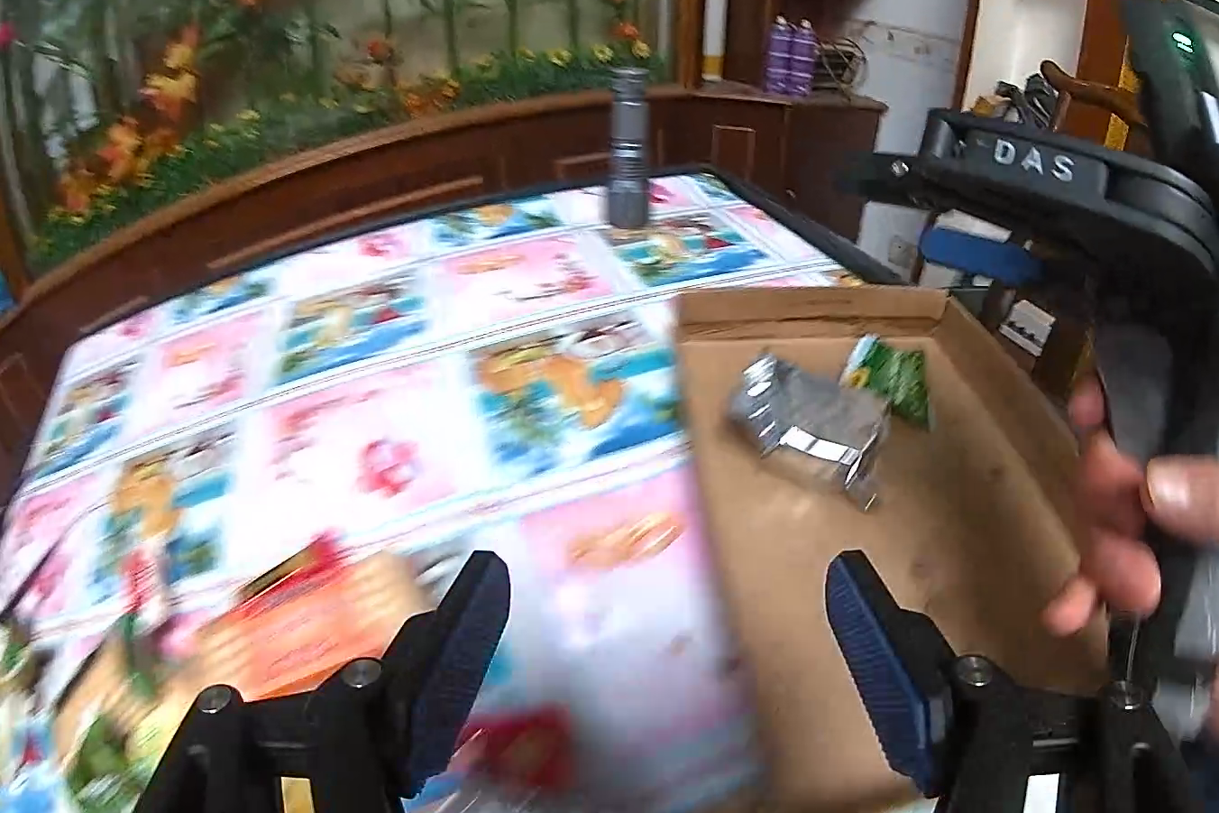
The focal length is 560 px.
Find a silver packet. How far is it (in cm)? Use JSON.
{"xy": [818, 429], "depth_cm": 26.1}
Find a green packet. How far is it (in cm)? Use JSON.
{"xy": [888, 372], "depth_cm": 29.4}
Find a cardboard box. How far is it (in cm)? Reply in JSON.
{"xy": [968, 522], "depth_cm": 24.9}
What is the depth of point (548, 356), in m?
0.346
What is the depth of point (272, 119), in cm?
84.4
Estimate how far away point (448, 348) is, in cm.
35.0
